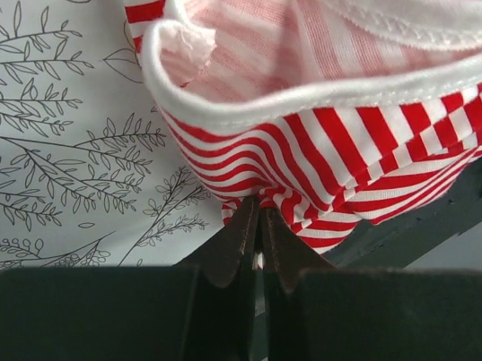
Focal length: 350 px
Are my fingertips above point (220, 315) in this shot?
Yes.
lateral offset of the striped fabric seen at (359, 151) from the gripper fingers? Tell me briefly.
0.029 m to the right, roughly.
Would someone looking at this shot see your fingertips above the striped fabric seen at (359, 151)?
No.
